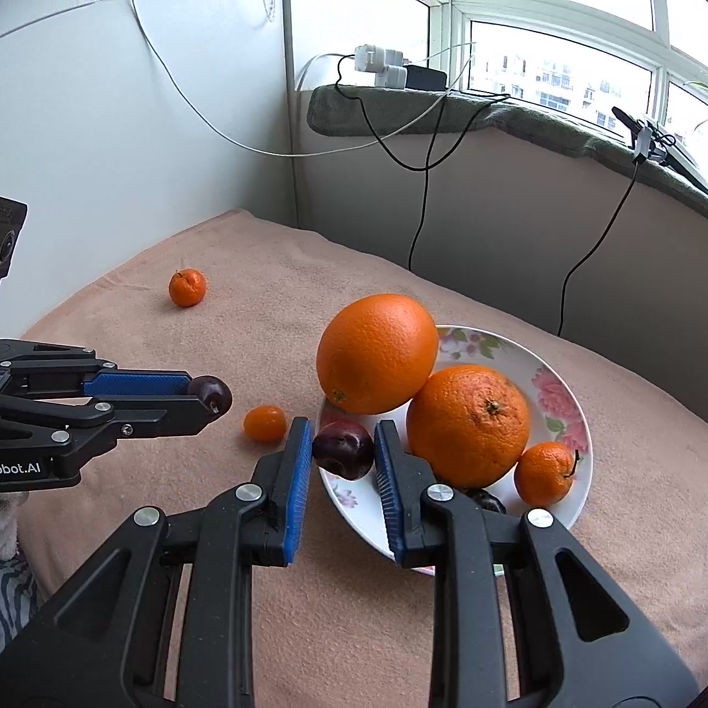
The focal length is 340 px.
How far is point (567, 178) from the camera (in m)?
0.293
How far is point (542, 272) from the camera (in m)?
0.377
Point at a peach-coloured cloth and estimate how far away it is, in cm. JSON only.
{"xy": [341, 623], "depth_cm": 13.1}
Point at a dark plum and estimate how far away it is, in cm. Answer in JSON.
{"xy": [341, 446], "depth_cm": 11.6}
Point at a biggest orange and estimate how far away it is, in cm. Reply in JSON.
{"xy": [378, 350], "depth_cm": 16.6}
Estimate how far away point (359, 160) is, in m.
0.467
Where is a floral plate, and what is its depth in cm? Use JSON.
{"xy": [556, 414], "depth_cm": 19.5}
